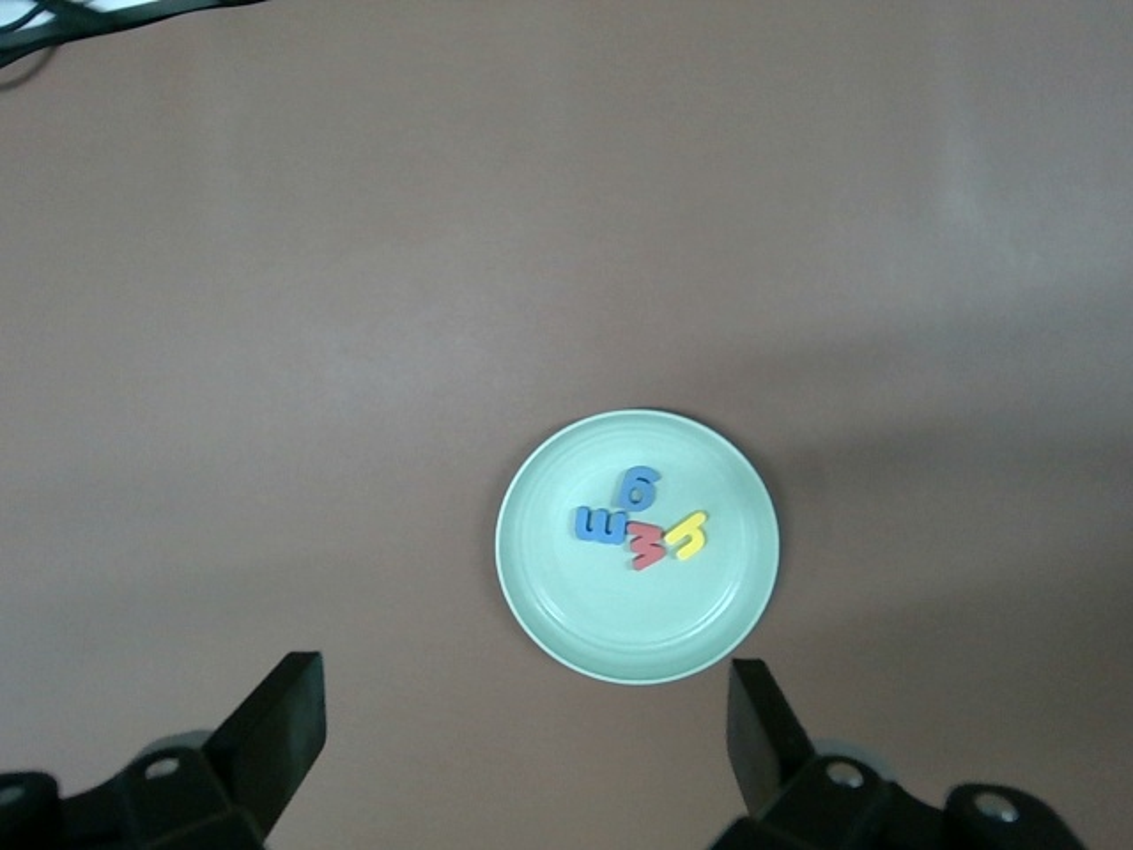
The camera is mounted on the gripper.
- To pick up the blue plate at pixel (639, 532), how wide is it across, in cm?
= 19.9
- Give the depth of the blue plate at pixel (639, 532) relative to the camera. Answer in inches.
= 19.7
